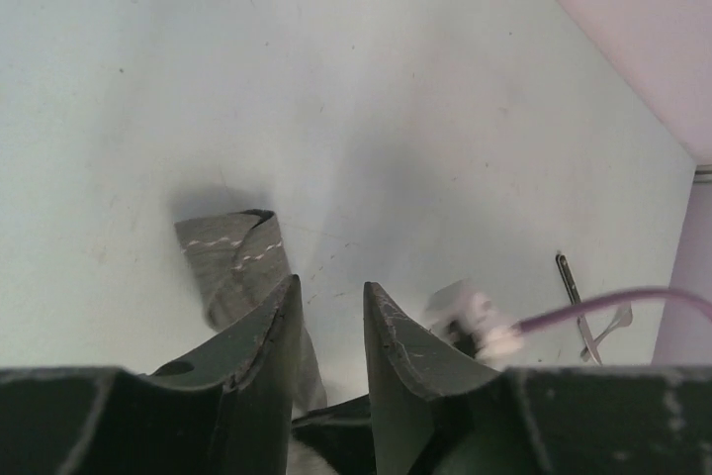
What direction, left or right, puts the gripper in line with the grey woven cloth napkin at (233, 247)? Answer in a sentence.

In the photo, the grey woven cloth napkin is found to the left of the gripper.

depth from camera for the grey woven cloth napkin
Answer in a sentence.

From the viewpoint of this photo, the grey woven cloth napkin is 12.9 in away.

